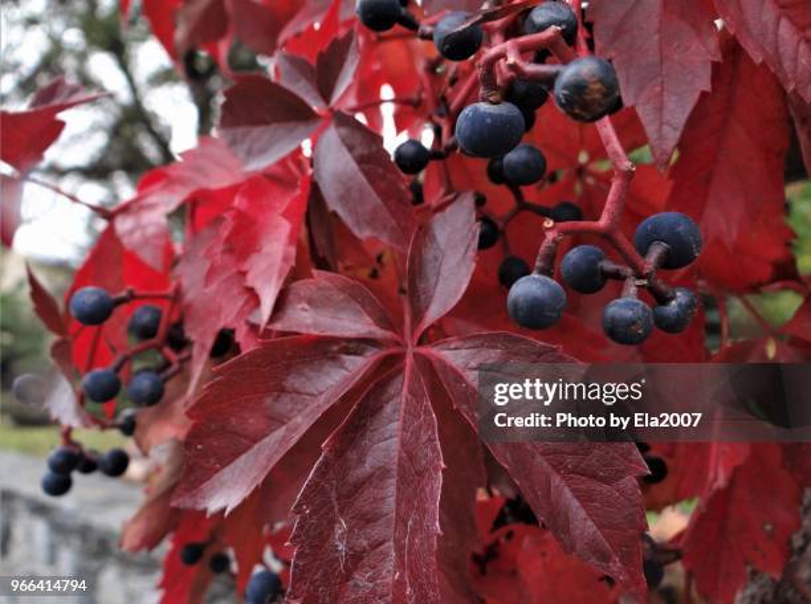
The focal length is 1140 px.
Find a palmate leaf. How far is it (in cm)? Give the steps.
Location: (398, 439)
Edges: (219, 375), (640, 522)
Apparent size = √((640 - 219)² + (522 - 375)²) = 446 px
True size ≈ 6.0 cm
Depth = focal length · true size / apparent size = 1140 · 6.0 / 446 = 15.3 cm
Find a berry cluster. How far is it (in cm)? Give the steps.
Location: (598, 270)
Edges: (509, 313), (697, 256)
Apparent size = √((697 - 509)² + (313 - 256)²) = 196 px
True size ≈ 2.3 cm
Depth = focal length · true size / apparent size = 1140 · 2.3 / 196 = 13.4 cm
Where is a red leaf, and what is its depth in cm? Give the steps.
Location: (558, 469)
Edges: (457, 339), (643, 591)
Apparent size = √((643 - 457)² + (591 - 339)²) = 313 px
True size ≈ 4.0 cm
Depth = focal length · true size / apparent size = 1140 · 4.0 / 313 = 14.6 cm
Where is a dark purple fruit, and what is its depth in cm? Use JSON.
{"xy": [587, 89], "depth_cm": 12.3}
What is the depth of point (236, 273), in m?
0.18
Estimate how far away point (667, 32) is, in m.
0.14
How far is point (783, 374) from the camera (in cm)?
18.0
